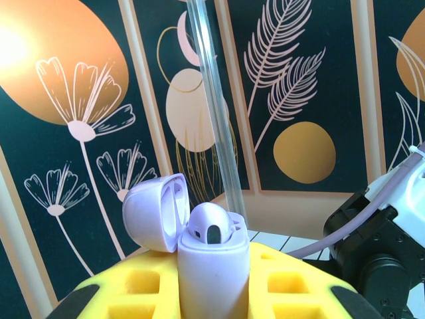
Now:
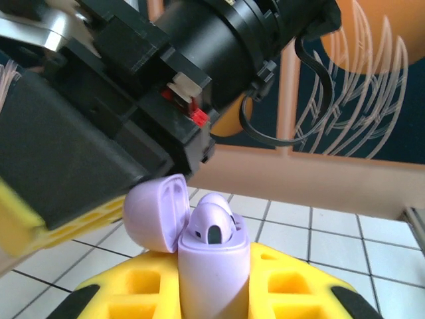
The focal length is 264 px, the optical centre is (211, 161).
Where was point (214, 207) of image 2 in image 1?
moved
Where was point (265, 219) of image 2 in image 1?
hidden
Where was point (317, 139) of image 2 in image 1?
hidden
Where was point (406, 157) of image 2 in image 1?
out of view
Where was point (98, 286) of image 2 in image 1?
on the gripper
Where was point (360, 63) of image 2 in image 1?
out of view
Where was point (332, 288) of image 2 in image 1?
on the gripper
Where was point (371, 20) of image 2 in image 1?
out of view
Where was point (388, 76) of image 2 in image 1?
out of view
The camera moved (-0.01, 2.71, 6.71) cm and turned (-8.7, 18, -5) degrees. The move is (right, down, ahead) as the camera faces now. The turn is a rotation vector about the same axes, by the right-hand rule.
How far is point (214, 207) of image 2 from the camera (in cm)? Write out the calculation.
Same point in image 1: it moved, so can't triangulate
Depth by eye ≈ 7.2 cm
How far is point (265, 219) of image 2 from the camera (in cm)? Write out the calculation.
Same point in image 1: hidden, so can't triangulate
Depth by eye ≈ 59.5 cm
